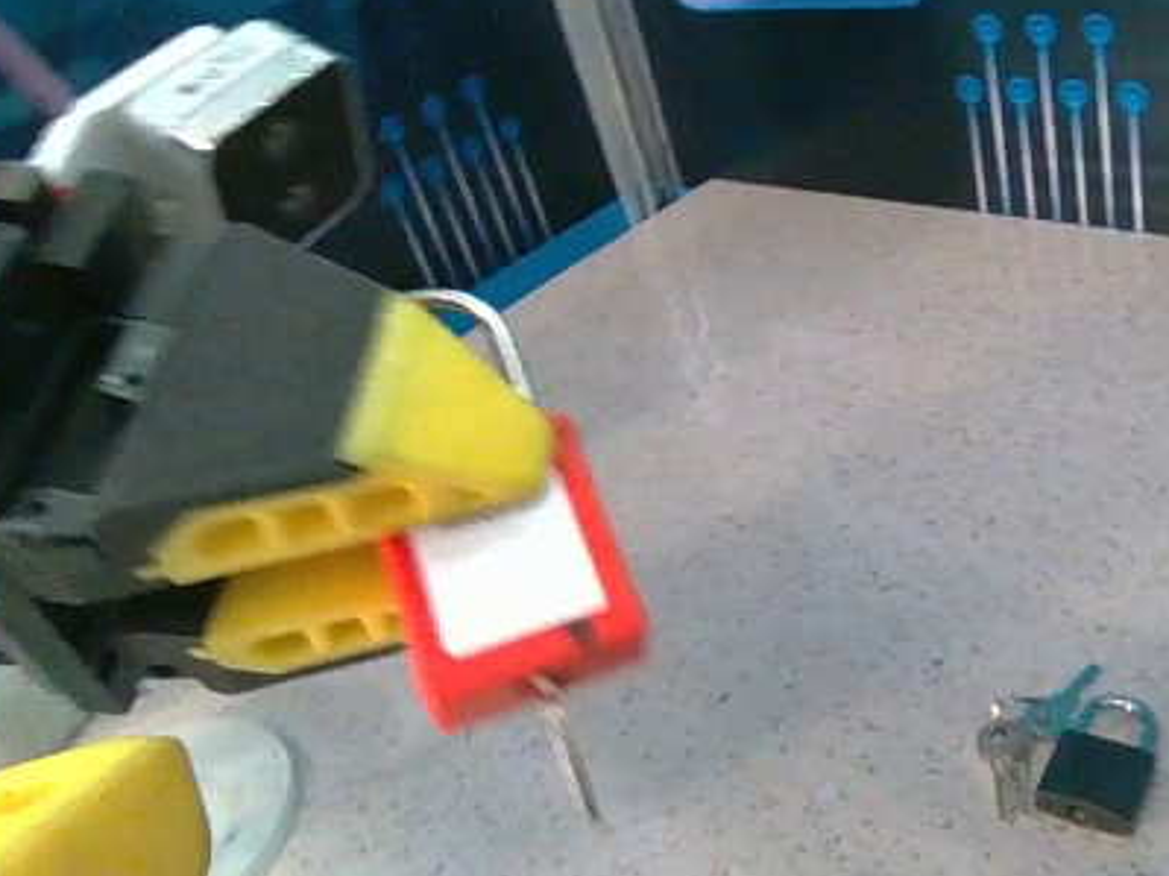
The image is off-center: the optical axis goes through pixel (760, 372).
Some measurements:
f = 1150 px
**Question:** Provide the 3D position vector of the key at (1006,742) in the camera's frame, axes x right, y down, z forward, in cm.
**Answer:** (8.6, 13.0, 40.1)

